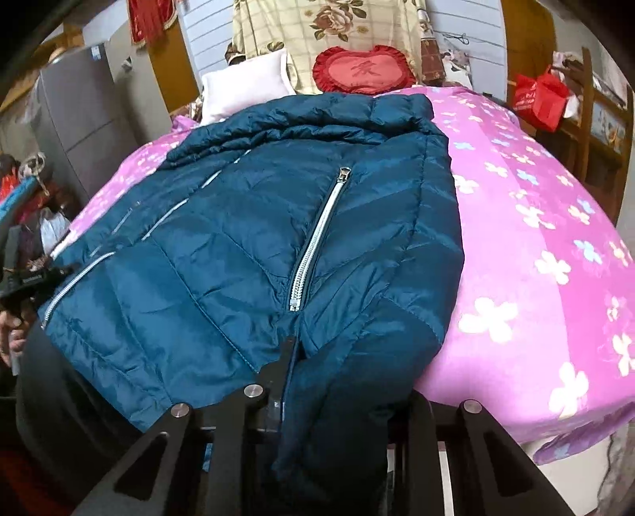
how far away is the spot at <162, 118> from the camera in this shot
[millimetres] 1262
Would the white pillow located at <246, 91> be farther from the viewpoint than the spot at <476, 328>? yes
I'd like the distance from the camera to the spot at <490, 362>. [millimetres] 111
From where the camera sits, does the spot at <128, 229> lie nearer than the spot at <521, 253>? no
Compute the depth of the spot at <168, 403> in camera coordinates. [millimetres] 103
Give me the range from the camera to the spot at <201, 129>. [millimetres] 405
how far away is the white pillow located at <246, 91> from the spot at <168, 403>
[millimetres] 1112
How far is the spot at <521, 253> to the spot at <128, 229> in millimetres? 448
